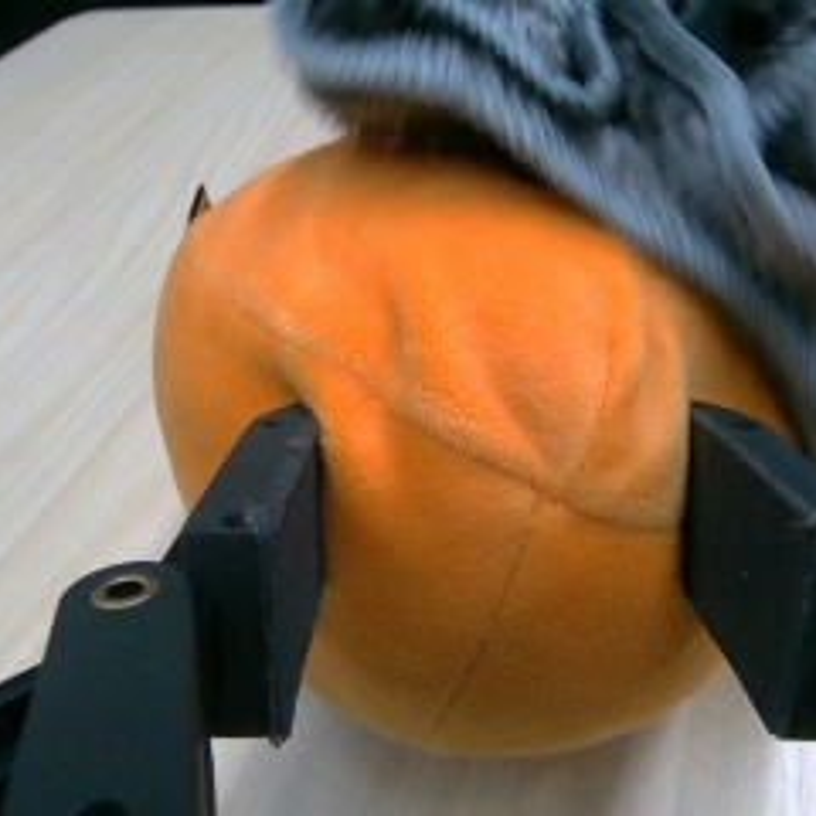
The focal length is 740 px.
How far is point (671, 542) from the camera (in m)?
0.090
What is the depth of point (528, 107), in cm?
11.5
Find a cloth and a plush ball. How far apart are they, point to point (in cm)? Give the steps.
Cloth: pixel (793, 178), depth ≈ 11.9 cm
Plush ball: pixel (396, 294), depth ≈ 10.0 cm
Gap across the image ≈ 6.7 cm
Depth gap = 11.9 - 10.0 = 1.9 cm
Total distance = √(gap across the image² + depth gap²) = √(6.7² + 1.9²) = 7.0 cm
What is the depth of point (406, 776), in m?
0.155
